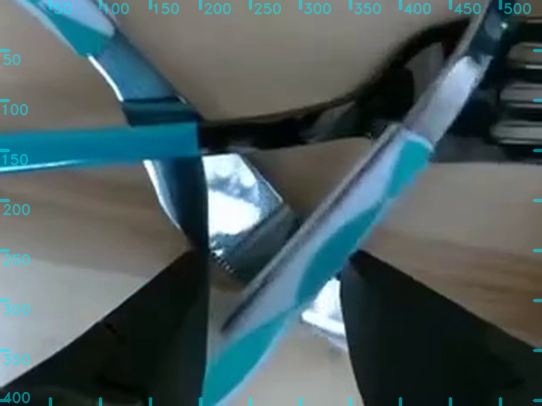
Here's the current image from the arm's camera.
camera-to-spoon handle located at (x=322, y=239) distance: 9.8 cm
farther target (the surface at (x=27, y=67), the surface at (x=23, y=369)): the surface at (x=23, y=369)
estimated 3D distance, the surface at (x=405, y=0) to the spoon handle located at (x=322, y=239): 4.0 cm
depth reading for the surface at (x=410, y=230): 11.0 cm
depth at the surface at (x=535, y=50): 9.3 cm
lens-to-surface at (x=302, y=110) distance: 9.3 cm
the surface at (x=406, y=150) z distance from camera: 9.1 cm
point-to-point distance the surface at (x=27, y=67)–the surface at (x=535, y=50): 7.9 cm
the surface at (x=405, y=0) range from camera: 8.6 cm
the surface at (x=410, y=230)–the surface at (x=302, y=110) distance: 3.4 cm
